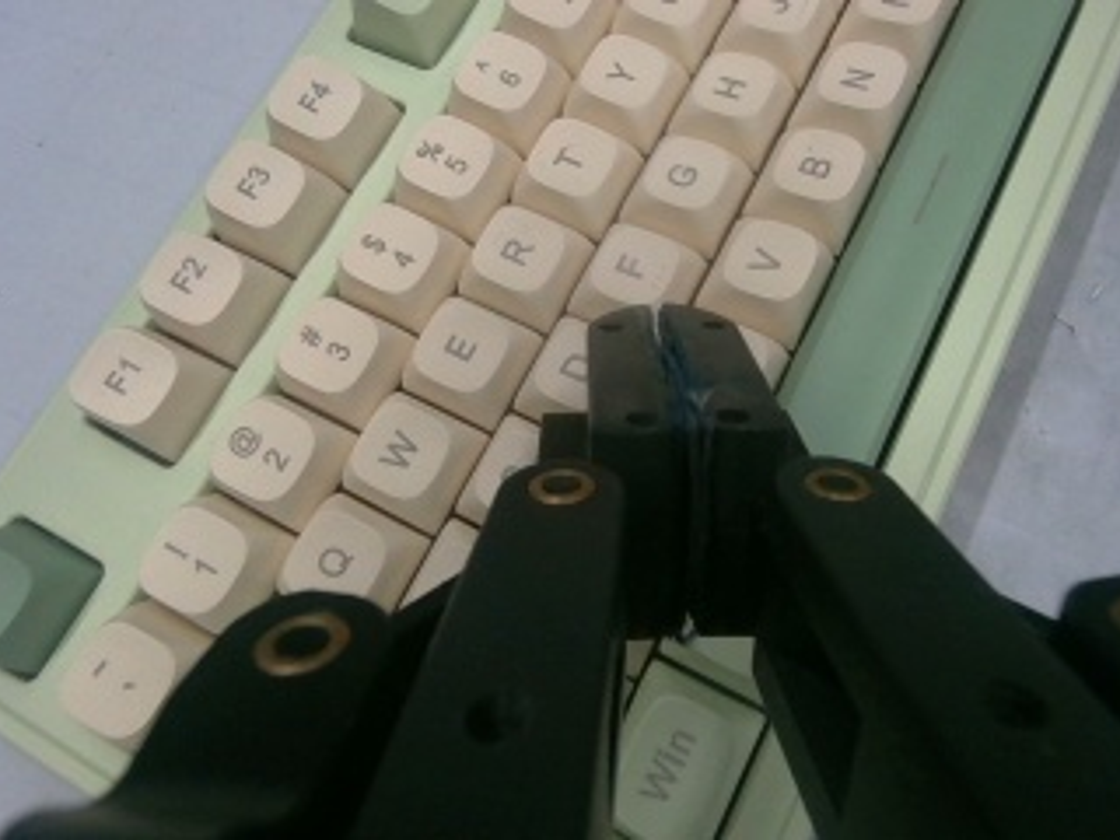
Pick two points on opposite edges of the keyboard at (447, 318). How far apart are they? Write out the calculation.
Actual size ≈ 19.8 cm
Opposite edges: (9, 465), (1108, 97)
Apparent size = √((1108 − 9)² + (465 − 97)²) = 1159 px
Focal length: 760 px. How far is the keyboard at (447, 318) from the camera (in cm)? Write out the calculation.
Depth = focal length × actual size ÷ apparent size = 760 × 19.8 ÷ 1159 = 13.0 cm
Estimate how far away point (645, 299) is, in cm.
12.0
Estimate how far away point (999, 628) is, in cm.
5.9
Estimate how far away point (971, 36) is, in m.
0.128
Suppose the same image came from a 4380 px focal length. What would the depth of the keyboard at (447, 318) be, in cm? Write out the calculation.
Depth = focal length × actual size ÷ apparent size = 4380 × 19.8 ÷ 1159 = 74.8 cm
